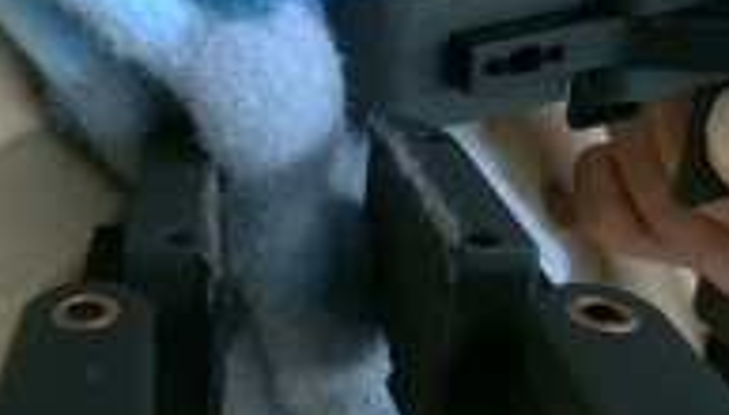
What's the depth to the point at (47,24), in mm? 81
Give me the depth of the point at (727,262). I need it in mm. 203
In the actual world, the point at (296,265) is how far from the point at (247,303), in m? 0.007
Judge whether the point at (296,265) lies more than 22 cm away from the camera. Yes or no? no
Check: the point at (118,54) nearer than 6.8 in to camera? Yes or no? yes
